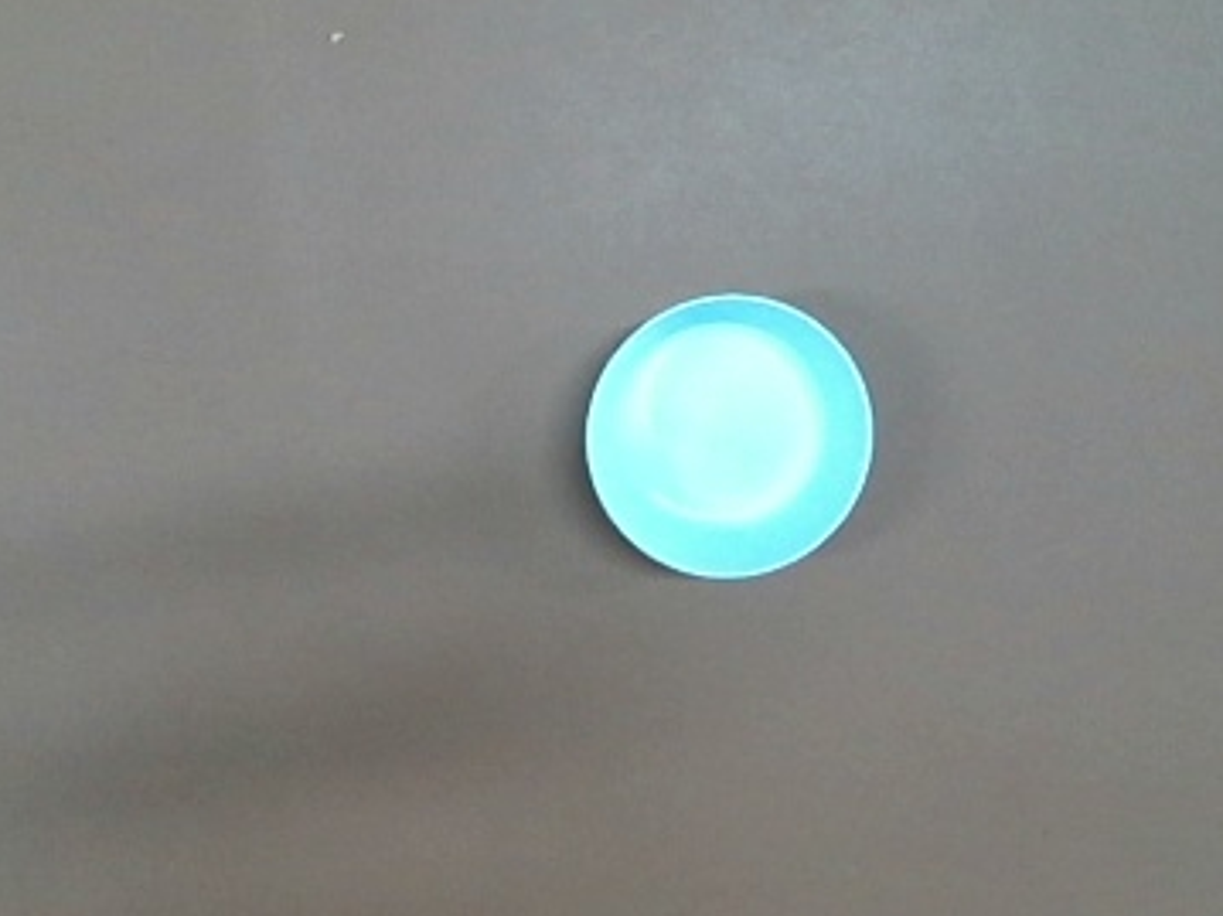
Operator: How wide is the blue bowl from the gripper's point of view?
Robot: 12.1 centimeters
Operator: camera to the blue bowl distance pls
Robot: 58.2 centimeters
